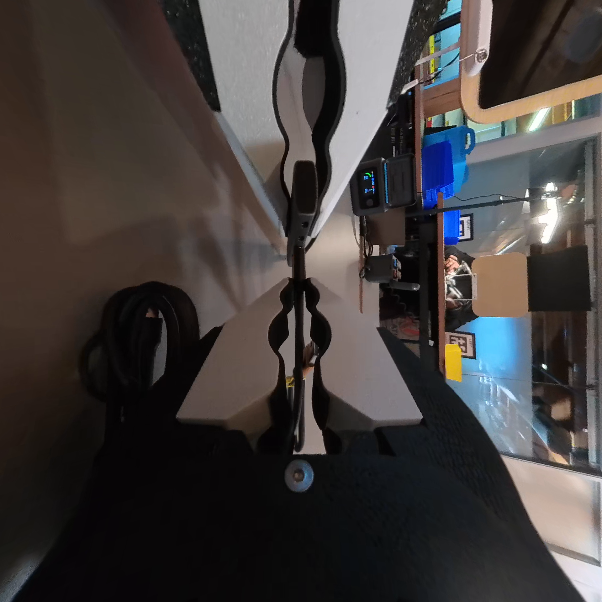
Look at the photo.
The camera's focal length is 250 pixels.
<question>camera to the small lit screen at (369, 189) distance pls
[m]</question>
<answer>It's about 0.381 meters away.</answer>
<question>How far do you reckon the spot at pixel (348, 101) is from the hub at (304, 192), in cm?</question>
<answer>Around 3.4 centimeters.</answer>
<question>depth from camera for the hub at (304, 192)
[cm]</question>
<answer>That's 9.9 centimeters.</answer>
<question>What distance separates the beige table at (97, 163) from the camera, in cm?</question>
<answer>Maybe 9.9 centimeters.</answer>
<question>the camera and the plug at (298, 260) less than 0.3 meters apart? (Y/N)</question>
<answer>Y</answer>
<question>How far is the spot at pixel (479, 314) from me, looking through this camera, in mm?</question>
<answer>Somewhere near 1426 millimeters.</answer>
